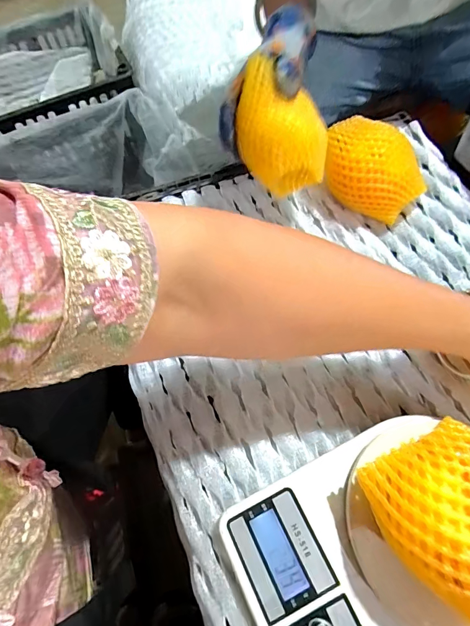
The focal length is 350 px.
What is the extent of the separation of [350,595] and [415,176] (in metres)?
0.375

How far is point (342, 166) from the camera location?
1.203 ft

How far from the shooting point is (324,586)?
0.788 ft

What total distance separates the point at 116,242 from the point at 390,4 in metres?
0.689

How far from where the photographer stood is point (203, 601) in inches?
10.56

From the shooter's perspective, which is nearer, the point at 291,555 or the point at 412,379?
the point at 291,555

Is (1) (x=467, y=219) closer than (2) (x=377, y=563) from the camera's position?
No

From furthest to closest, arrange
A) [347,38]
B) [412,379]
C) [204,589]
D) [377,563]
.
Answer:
1. [347,38]
2. [412,379]
3. [204,589]
4. [377,563]

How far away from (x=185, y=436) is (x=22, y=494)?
0.133 m

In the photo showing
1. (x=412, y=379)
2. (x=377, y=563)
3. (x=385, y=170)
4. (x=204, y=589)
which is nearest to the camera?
(x=377, y=563)

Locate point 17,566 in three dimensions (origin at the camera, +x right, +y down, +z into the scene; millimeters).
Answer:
(-119, 138, 193)

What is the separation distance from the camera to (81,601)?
0.315 meters

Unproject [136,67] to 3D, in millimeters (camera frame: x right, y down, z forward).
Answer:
(-209, -520, 749)

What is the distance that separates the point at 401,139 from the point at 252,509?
37.8cm

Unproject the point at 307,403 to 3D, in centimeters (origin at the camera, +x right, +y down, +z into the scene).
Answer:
(6.4, 7.9, 31.1)

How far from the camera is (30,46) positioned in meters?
0.869

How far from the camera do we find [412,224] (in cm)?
39.6

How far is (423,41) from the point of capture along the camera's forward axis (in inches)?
23.40

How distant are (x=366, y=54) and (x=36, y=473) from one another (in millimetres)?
750

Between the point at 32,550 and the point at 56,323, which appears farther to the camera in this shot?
the point at 32,550

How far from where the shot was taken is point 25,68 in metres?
0.868

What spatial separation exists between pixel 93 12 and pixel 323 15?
59.9 centimetres

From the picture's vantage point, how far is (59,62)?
88.6 cm
